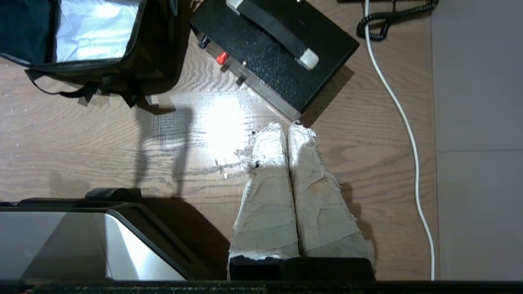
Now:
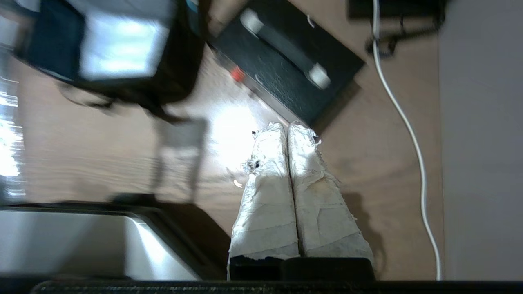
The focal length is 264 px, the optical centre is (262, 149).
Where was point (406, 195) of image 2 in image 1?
[400, 183]
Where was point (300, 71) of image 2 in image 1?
[289, 54]
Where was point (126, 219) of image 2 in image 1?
[105, 216]
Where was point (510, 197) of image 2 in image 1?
[507, 181]
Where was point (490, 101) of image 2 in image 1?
[485, 83]
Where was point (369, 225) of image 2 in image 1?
[361, 217]
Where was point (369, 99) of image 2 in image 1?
[361, 84]
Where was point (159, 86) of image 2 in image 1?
[137, 72]
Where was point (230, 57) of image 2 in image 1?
[214, 40]
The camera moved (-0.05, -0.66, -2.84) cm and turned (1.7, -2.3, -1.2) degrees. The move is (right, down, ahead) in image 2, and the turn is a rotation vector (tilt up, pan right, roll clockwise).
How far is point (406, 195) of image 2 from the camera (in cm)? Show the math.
In image 1: (400, 183)
Lens distortion: small
Without the rotation = (400, 183) rotated by (-1.7, 2.3, 1.2) degrees = (414, 195)
Shift in x = 414 − 406 = 8 px, too small to triangulate
Estimated depth ≈ 61.2 cm
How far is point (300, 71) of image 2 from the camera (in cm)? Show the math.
In image 1: (289, 54)
Lens distortion: small
Without the rotation = (289, 54) rotated by (-1.7, 2.3, 1.2) degrees = (301, 63)
Shift in y = 63 − 71 = -8 px, too small to triangulate
Estimated depth ≈ 50.2 cm
